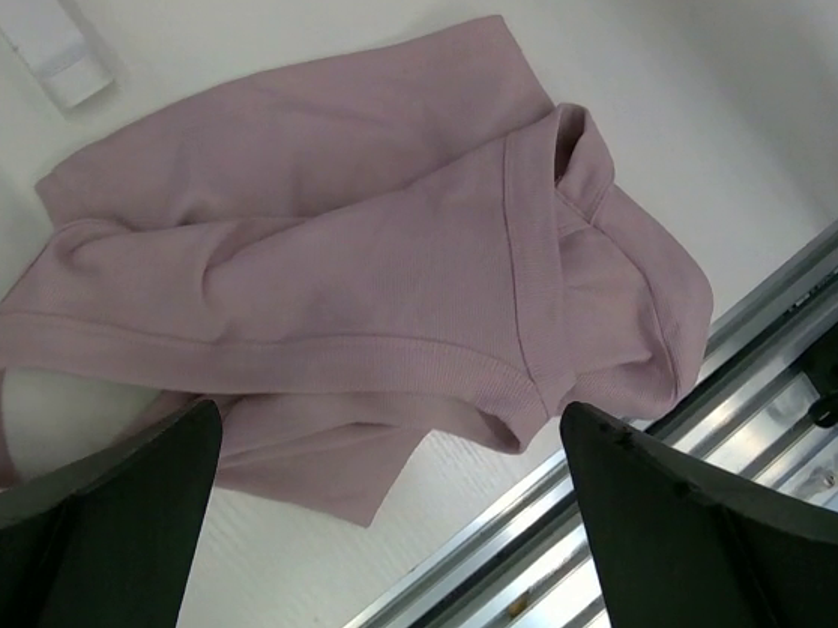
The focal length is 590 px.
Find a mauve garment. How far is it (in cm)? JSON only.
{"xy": [379, 248], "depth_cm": 26.9}
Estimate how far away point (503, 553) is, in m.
0.317
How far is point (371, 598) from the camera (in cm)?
30.4
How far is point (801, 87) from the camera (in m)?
0.346
